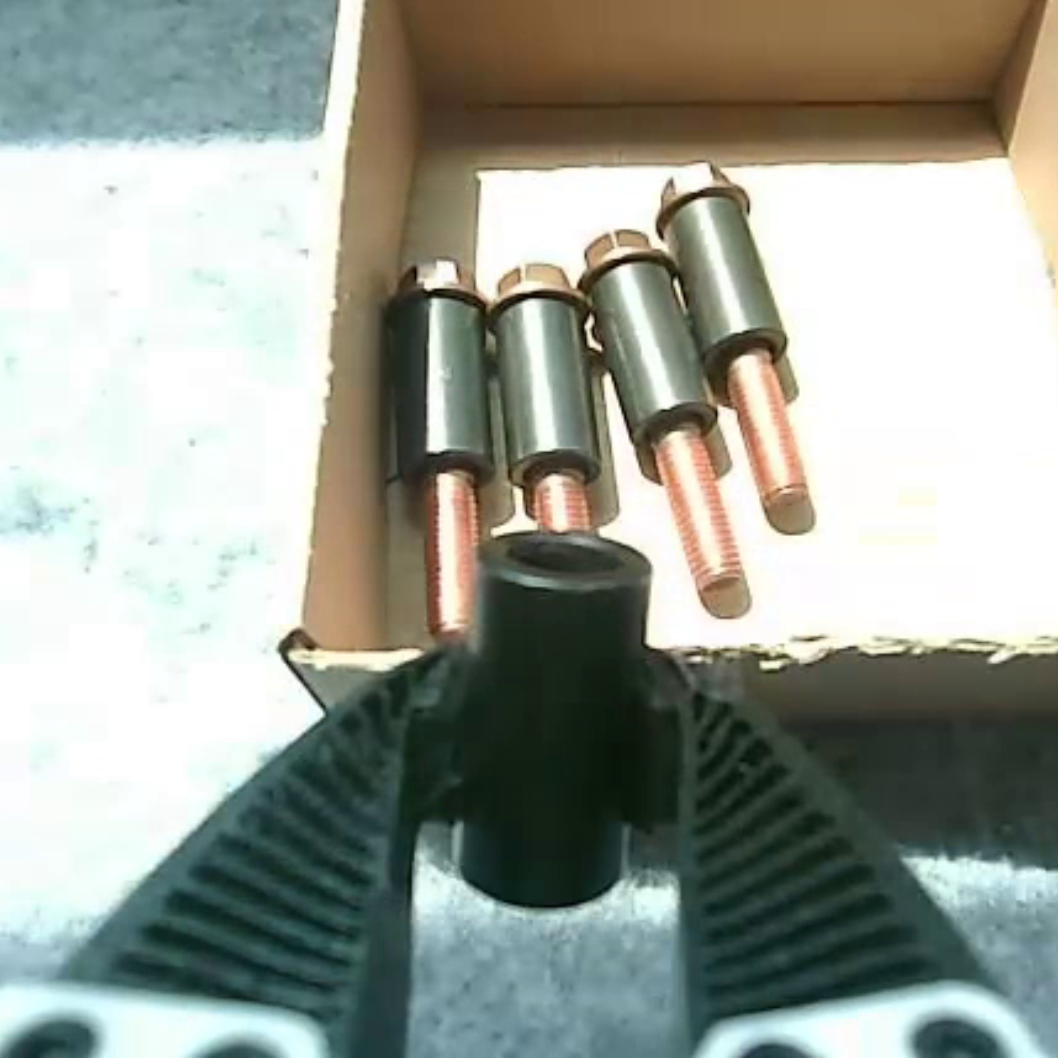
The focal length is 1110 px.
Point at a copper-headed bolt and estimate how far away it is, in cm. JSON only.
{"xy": [706, 208], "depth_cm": 22.8}
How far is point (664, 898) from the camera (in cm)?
17.9
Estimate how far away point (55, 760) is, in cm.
18.6
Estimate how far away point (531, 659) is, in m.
0.108
